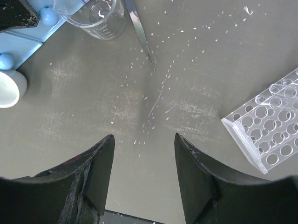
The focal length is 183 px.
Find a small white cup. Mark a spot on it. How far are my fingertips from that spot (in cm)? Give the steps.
Where the fingertips would meet: at (144, 138), depth ≈ 14.9 cm
Small white cup: at (9, 88), depth ≈ 21.2 cm
Ahead = object depth - fingertip depth = 21.2 - 14.9 = 6.3 cm
Right of the fingertips ≈ -16.0 cm
Down from the fingertips ≈ -4.9 cm
Straight-line distance = sqrt(ahead^2 + right^2 + down^2) = sqrt(6.3^2 + (-16.0)^2 + (-4.9)^2) = 17.9 cm
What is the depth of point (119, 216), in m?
0.274
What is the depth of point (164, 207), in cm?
27.0
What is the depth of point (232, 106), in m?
0.240
